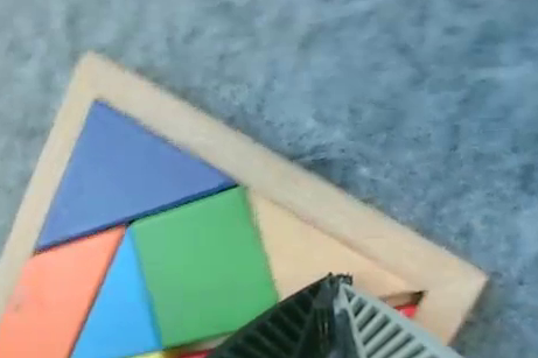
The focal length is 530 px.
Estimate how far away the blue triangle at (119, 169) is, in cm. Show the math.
True span ~ 3.4 cm
Opposite edges: (97, 101), (136, 218)
Span in the image = sqrt((136 - 97)**2 + (218 - 101)**2) = 123 px
Distance from the camera = focal length * true span / span in the image = 530 * 3.4 / 123 = 14.7 cm
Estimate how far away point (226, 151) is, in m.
0.13
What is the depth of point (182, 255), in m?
0.14
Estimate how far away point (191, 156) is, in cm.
13.4
